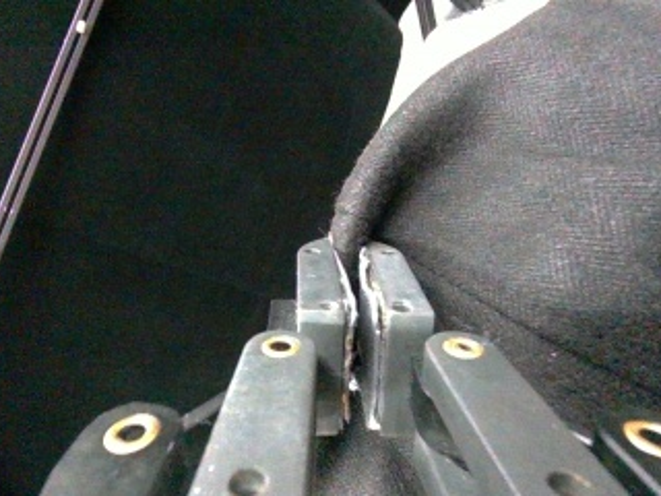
Q1. Looking at this photo, what's the depth of the point at (284, 207)?
[a] 275.9cm
[b] 132.0cm
[c] 63.2cm
A1. b

Q2. distance from camera to the point at (114, 319)?
[a] 56.4cm
[b] 27.9cm
[c] 113.7cm
A2. c

Q3. The point at (170, 213) to the point at (114, 319), how far?
[a] 31.0cm
[b] 54.6cm
A3. a

Q4. In this image, which is closer: the point at (207, 354) or the point at (42, 224)?
[a] the point at (207, 354)
[b] the point at (42, 224)
A4. b

Q5. What's the camera depth reading for the point at (407, 44)?
[a] 157.3cm
[b] 303.6cm
[c] 81.5cm
A5. a

Q6. Quick one: depth of the point at (135, 54)?
[a] 61.1cm
[b] 102.7cm
A6. b

Q7. Depth reading at the point at (170, 213)?
[a] 115.1cm
[b] 192.7cm
A7. a

